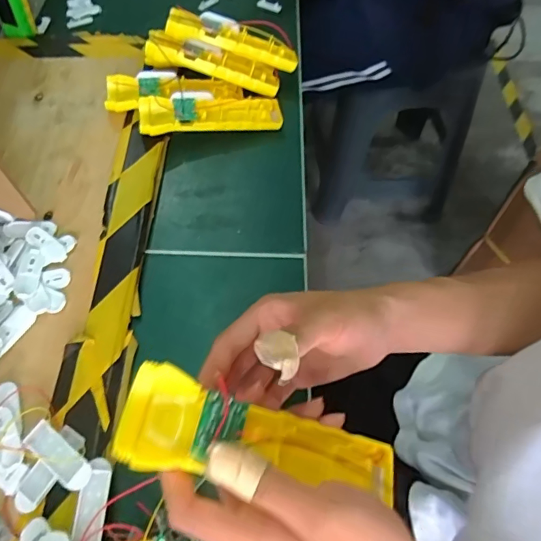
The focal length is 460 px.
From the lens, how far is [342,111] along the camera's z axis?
1.266 m

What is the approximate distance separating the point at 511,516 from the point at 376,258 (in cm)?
101.4

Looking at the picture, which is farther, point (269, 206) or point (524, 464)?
point (269, 206)

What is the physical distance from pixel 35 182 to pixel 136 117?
135mm

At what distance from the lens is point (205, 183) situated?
1.602 ft

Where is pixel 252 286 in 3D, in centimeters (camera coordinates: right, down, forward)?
(-1.8, 1.5, 44.4)

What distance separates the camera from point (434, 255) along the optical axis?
1301 millimetres

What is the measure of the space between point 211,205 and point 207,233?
0.115ft

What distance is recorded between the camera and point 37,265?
416mm

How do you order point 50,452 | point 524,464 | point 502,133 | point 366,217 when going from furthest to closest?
point 502,133, point 366,217, point 50,452, point 524,464

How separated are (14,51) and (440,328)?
2.041 feet

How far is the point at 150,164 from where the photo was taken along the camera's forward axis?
0.486m

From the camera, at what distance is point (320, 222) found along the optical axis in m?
1.338

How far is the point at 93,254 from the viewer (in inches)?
16.96

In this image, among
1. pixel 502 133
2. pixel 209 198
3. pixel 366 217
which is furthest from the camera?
pixel 502 133

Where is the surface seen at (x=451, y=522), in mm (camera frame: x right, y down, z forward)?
(159, 222, 447)

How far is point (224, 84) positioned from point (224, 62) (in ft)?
0.108

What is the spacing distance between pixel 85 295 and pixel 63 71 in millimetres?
325

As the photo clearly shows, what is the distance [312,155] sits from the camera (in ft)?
4.271

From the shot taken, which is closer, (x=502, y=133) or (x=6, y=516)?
(x=6, y=516)

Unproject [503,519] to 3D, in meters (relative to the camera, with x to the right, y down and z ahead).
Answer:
(0.146, 0.156, 0.320)

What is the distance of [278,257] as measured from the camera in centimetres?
45.3

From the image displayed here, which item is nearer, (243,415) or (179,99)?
(243,415)
